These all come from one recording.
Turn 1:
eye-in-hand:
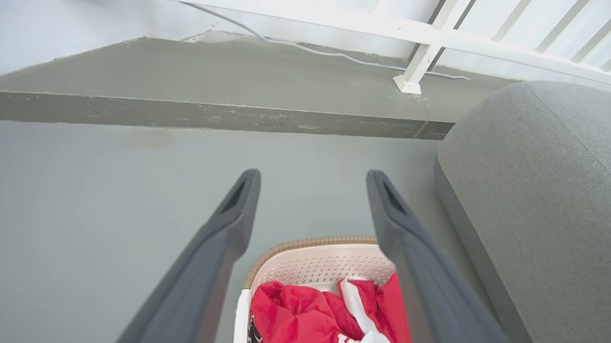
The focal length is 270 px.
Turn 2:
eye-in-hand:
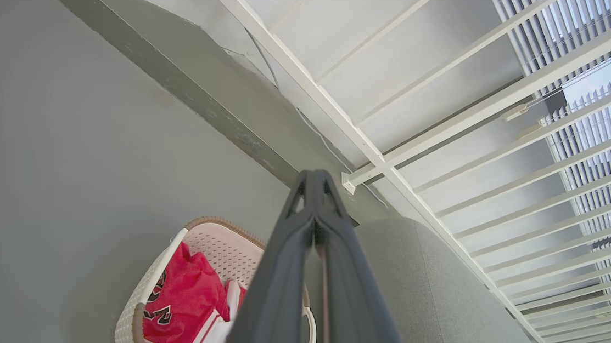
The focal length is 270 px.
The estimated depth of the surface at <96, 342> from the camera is 37.1 centimetres.
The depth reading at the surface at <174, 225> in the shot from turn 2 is 54.2 centimetres.
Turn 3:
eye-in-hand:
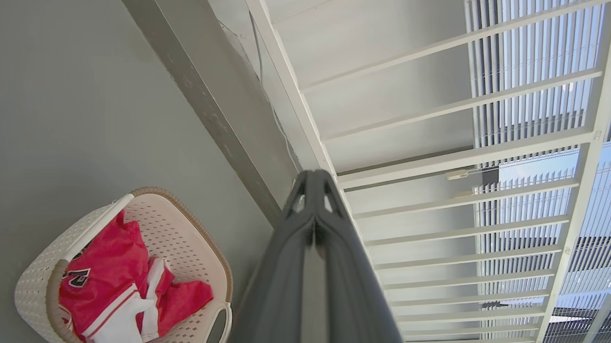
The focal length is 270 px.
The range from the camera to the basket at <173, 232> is 48.4 centimetres.
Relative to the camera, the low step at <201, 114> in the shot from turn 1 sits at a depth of 58.7 centimetres.
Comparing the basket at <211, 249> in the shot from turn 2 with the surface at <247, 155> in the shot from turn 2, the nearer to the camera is the basket at <211, 249> in the shot from turn 2.
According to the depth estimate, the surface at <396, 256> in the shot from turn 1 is 8.0 centimetres from the camera.
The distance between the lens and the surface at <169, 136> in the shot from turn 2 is 63.2 centimetres.
